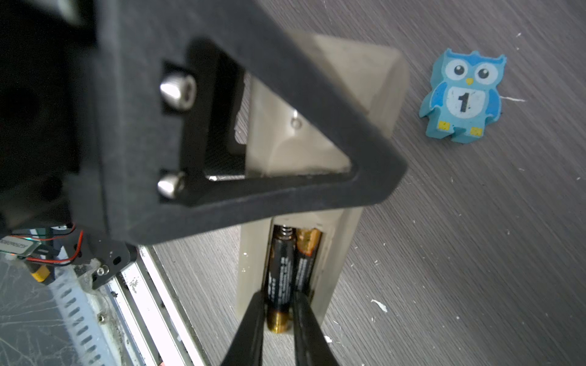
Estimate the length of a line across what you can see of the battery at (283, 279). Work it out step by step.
Real size ≈ 1.1 cm
Edges: (267, 278), (292, 280)
Size in the image = sqrt((292 - 267)^2 + (280 - 278)^2) = 25 px
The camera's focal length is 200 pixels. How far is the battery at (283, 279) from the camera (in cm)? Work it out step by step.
Depth = focal length * real size / size in the image = 200 * 1.1 / 25 = 8.8 cm
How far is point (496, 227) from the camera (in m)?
0.183
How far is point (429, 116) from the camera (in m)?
0.192
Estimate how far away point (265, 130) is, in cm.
6.5
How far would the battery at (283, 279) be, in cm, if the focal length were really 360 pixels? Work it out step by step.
Depth = focal length * real size / size in the image = 360 * 1.1 / 25 = 15.8 cm
